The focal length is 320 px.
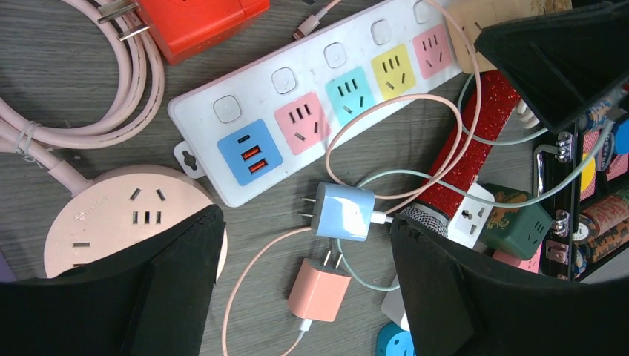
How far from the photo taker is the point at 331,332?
309 mm

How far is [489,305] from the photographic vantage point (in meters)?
0.068

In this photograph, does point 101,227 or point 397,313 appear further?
point 397,313

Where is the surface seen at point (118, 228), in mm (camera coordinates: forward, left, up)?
(187, 116, -29)

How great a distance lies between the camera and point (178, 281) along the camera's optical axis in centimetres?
9.7

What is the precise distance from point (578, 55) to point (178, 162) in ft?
0.812

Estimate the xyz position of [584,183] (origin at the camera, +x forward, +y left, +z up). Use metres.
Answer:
(0.394, -0.335, -0.006)

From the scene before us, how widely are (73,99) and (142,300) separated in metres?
0.171

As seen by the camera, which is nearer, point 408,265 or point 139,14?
point 408,265

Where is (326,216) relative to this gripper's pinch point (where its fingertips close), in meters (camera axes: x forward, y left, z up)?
(0.099, -0.013, -0.011)

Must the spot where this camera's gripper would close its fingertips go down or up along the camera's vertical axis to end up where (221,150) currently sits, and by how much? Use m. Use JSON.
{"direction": "up", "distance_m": 0.036}

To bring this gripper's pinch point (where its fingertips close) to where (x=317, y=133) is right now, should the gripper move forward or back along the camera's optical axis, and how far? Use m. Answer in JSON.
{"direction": "forward", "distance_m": 0.078}

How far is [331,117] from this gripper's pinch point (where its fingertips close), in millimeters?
103

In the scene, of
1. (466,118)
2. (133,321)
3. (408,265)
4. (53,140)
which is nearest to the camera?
(133,321)

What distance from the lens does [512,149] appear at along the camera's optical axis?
0.369 metres

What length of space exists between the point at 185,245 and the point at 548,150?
41.0cm

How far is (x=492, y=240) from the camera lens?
323mm

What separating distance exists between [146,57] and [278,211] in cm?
14.1

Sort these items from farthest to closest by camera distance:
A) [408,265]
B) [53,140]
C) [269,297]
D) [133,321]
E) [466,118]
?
[466,118]
[269,297]
[53,140]
[408,265]
[133,321]

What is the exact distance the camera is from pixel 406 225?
0.414 feet

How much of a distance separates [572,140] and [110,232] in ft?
1.443

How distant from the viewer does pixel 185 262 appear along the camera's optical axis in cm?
10.2

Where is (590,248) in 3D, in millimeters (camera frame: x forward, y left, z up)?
(421, -366, -92)

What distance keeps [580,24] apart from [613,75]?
3.1 centimetres

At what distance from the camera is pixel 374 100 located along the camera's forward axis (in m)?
0.242

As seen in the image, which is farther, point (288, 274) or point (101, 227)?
point (288, 274)

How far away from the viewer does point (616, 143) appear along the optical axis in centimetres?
41.6
